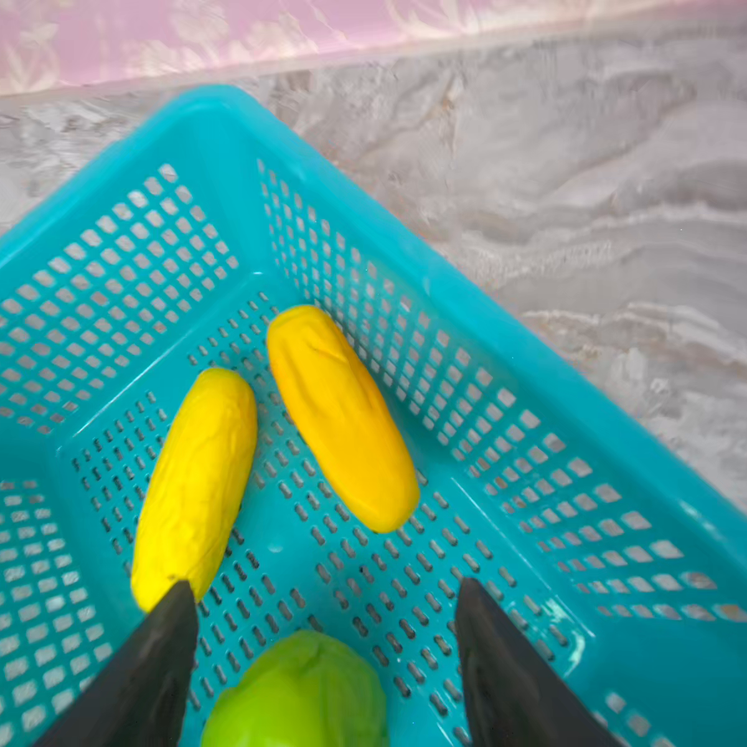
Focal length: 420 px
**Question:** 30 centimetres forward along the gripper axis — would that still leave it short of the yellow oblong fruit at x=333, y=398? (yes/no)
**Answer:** No

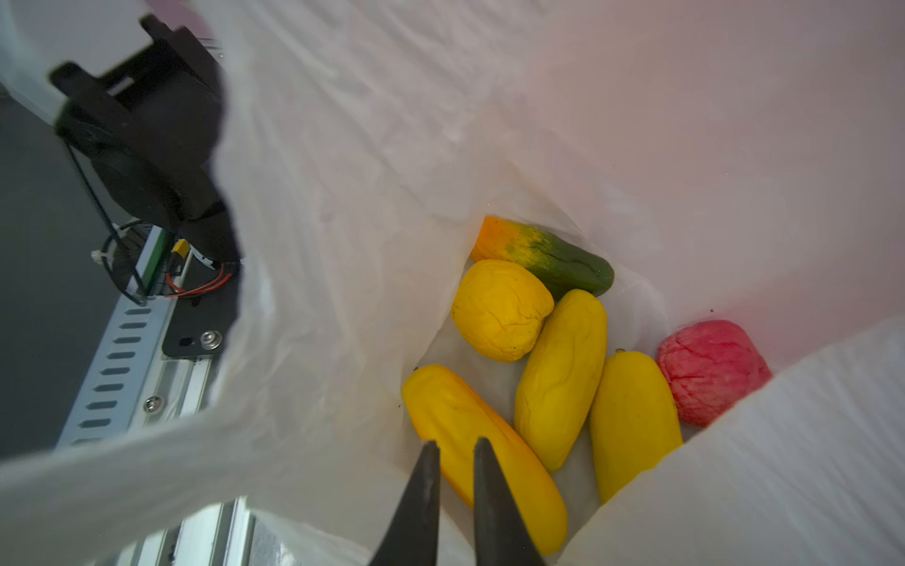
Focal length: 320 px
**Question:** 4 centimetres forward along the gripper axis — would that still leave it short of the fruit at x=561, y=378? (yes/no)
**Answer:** Yes

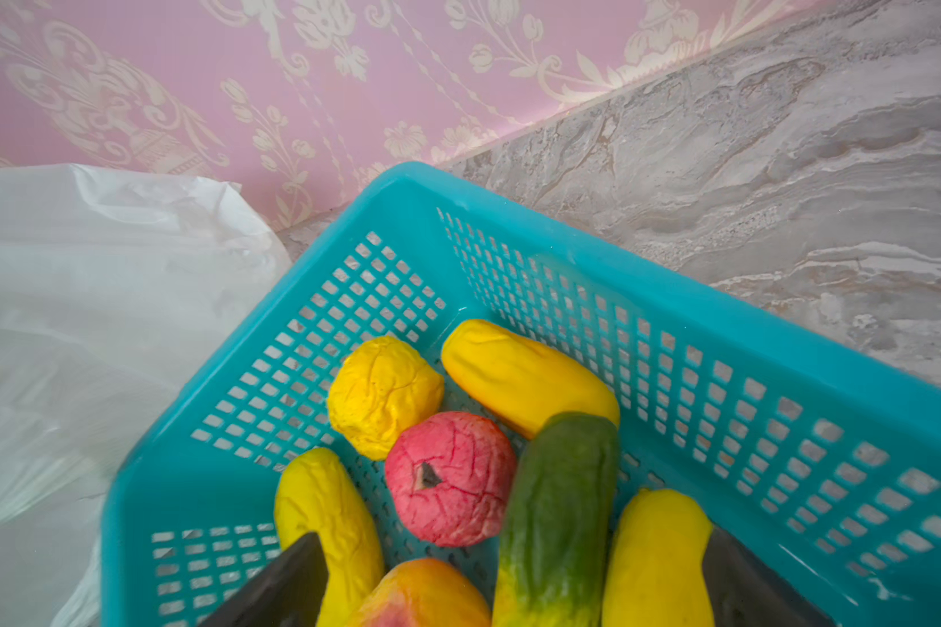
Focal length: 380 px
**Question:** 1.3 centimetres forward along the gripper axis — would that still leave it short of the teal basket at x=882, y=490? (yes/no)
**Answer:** Yes

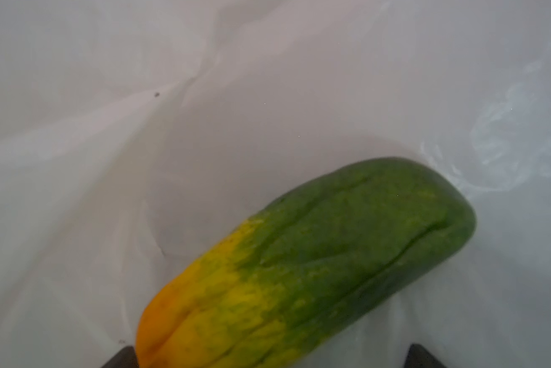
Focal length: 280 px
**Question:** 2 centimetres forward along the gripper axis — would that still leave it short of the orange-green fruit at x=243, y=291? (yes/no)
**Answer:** No

